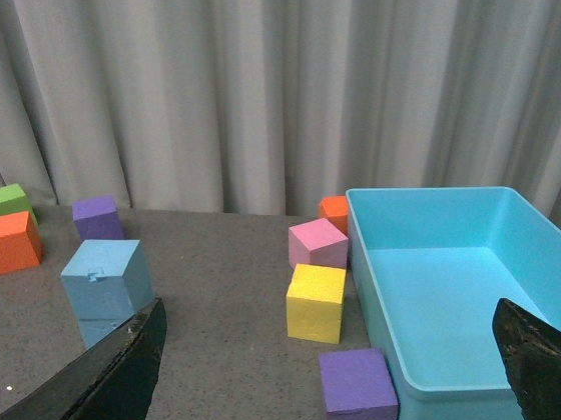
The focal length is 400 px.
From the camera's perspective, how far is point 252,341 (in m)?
0.45

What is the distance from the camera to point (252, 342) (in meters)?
0.45

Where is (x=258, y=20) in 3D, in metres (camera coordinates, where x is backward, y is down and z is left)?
(-0.543, -0.256, 0.029)

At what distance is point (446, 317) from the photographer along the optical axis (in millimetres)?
470

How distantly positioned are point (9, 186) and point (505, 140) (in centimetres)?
79.5

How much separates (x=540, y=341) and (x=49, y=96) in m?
0.70

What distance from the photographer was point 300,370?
0.41 meters

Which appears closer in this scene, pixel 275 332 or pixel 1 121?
pixel 275 332

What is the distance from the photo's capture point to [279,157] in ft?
2.15

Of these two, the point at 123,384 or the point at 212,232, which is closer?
the point at 123,384

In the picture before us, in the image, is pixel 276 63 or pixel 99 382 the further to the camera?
pixel 276 63

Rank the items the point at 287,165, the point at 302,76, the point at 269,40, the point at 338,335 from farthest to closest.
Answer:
1. the point at 287,165
2. the point at 302,76
3. the point at 269,40
4. the point at 338,335

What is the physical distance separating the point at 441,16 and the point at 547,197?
1.112 ft

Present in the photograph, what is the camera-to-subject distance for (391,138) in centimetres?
66.6

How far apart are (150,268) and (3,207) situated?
0.27m

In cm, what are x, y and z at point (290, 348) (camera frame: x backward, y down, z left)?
(-43.7, 15.4, -1.1)

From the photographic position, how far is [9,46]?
0.62 metres

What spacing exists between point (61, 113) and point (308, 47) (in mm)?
395

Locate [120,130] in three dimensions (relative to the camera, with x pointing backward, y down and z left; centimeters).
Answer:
(-67.6, -13.3, 26.8)

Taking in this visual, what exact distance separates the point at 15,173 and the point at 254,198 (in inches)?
16.37

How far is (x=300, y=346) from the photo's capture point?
17.30 inches

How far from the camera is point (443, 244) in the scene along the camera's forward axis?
0.60m

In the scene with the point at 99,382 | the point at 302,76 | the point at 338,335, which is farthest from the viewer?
the point at 302,76
